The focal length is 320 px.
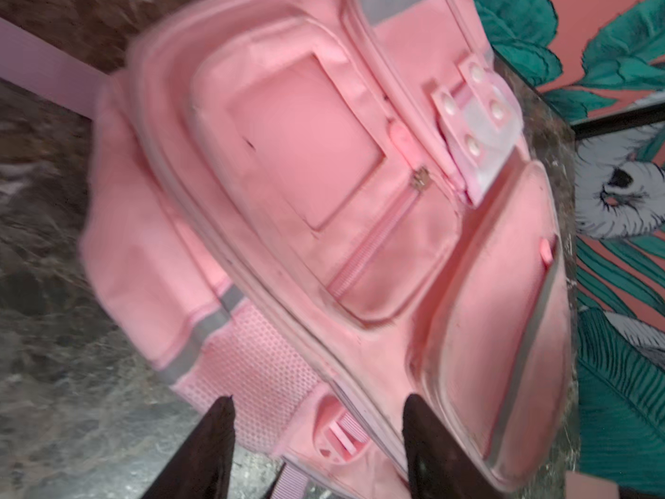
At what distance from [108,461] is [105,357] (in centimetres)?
5.1

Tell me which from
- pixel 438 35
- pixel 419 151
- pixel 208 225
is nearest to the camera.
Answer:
pixel 208 225

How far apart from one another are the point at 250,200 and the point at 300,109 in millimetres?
60

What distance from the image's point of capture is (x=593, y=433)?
2.272ft

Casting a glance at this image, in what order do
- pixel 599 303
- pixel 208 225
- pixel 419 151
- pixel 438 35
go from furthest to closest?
pixel 599 303 → pixel 438 35 → pixel 419 151 → pixel 208 225

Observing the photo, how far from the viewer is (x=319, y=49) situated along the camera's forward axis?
17.5 centimetres

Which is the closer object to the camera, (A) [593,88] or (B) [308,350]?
(B) [308,350]

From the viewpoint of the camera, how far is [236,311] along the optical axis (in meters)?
0.165

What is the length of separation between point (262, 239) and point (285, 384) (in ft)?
0.298

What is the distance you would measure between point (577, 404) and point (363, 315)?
2.307 feet

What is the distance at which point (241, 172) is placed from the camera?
141mm

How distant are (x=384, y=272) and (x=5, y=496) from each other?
0.203 metres

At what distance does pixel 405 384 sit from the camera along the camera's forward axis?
178mm

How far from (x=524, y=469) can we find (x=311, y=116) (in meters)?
0.265

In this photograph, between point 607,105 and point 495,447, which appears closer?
point 495,447

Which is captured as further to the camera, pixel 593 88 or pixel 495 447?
pixel 593 88

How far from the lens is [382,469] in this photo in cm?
22.4

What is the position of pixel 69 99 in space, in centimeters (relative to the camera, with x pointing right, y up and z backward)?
(-13.7, 7.3, -15.3)

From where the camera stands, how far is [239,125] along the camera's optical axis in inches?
5.77

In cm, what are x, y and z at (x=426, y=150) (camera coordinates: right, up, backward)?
(6.2, 6.3, -21.3)

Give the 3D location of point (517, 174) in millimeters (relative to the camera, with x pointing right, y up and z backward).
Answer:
(149, 57, -263)

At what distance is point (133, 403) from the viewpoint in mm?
174

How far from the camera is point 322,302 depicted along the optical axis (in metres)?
0.151
